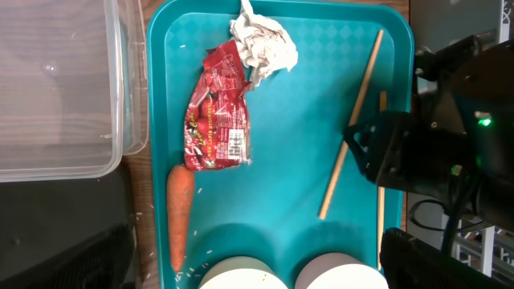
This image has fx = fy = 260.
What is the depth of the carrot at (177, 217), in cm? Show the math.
Physical size ≈ 2.3 cm
Edge pixels: (168, 217), (189, 217)
Size in the image = 189 − 168 = 21 px
Distance from the camera = focal length × physical size ÷ size in the image = 260 × 2.3 ÷ 21 = 28.5 cm
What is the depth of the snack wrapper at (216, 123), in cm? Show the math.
Physical size ≈ 12.8 cm
Edge pixels: (216, 170), (217, 47)
Size in the image = √((217 − 216)² + (170 − 47)²) = 123 px
Distance from the camera = focal length × physical size ÷ size in the image = 260 × 12.8 ÷ 123 = 27.1 cm
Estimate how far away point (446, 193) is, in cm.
19.1
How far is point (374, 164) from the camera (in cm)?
22.4
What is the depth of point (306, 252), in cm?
34.1
